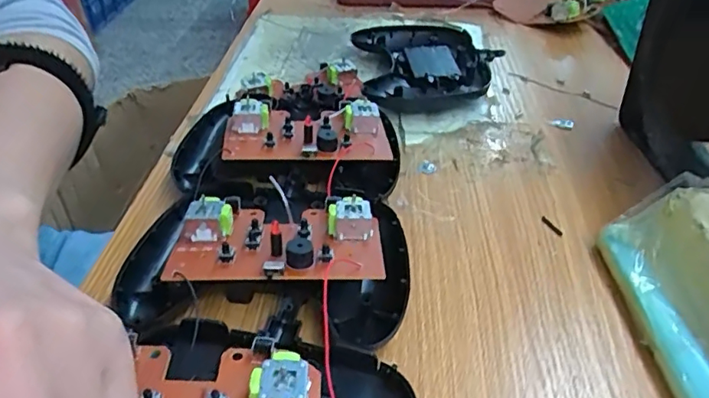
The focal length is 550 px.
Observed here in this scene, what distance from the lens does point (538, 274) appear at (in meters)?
0.267

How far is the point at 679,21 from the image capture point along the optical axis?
1.048ft

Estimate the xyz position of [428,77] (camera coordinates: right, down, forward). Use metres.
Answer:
(0.053, -0.087, 0.394)

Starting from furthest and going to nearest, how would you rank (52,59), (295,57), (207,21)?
(207,21) > (295,57) > (52,59)

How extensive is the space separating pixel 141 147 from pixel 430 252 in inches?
33.87

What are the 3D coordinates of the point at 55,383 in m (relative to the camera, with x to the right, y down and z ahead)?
(-0.069, 0.043, 0.128)

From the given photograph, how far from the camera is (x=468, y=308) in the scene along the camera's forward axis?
249 millimetres

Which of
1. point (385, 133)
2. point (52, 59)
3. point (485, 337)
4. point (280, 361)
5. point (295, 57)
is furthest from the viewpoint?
point (295, 57)

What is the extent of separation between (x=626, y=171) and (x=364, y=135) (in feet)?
0.529

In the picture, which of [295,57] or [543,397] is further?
[295,57]

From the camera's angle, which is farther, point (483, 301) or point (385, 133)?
point (385, 133)

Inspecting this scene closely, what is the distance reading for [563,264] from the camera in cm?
27.2

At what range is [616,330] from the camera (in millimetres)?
238

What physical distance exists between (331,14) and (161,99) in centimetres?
53.4

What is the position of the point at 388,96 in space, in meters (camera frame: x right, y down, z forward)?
(0.023, -0.070, 0.379)

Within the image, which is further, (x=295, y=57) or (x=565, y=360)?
(x=295, y=57)

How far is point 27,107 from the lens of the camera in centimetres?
26.1

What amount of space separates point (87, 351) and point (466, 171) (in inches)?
9.49

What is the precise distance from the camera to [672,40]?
1.090 ft

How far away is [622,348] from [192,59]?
84.35 inches

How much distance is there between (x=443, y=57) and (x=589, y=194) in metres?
0.166

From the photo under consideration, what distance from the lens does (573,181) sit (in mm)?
326

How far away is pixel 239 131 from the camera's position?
314 millimetres
